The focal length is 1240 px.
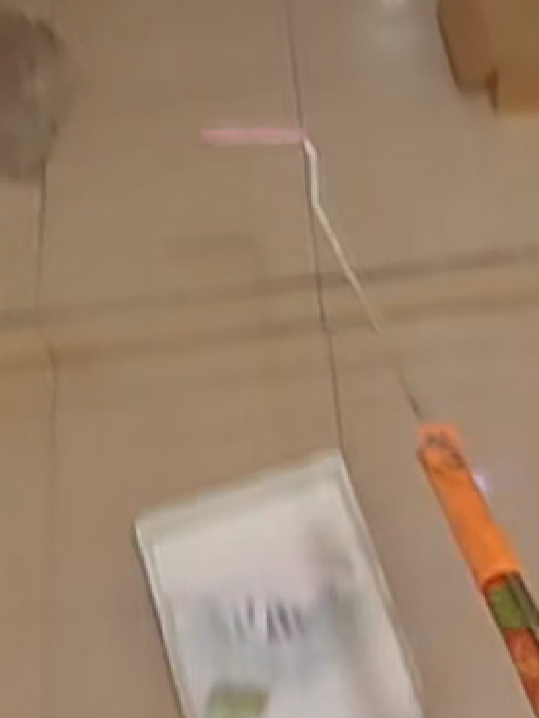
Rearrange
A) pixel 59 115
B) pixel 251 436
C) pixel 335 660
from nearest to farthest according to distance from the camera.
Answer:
1. pixel 335 660
2. pixel 251 436
3. pixel 59 115

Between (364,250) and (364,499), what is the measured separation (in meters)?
0.36

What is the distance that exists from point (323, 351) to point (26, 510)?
45.0 cm

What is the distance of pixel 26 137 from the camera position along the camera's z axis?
6.460 feet

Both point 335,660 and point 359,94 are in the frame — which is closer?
point 335,660

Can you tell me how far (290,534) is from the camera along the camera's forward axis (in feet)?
5.22

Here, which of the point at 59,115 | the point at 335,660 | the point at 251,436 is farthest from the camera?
the point at 59,115

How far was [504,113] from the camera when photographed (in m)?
1.80

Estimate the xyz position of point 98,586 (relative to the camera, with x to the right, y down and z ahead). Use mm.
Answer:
(-214, 285, 1628)

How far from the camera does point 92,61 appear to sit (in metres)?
2.00

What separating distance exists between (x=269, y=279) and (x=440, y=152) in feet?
1.03

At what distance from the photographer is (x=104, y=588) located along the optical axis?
162.2 centimetres

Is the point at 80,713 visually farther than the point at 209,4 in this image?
No

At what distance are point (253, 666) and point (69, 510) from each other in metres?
0.34

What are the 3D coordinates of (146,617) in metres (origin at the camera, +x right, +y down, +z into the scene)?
(-0.149, 0.317, 1.588)

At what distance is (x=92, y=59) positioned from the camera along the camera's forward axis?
199.5cm

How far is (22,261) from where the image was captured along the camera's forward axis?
1906 millimetres

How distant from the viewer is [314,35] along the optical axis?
1.94 metres

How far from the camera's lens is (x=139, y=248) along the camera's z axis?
6.129 feet

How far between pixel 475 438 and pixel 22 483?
2.028ft

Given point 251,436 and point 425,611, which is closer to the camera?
point 425,611

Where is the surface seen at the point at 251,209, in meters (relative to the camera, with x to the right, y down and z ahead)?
(-0.025, -0.220, 1.818)

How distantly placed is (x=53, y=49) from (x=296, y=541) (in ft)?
3.07
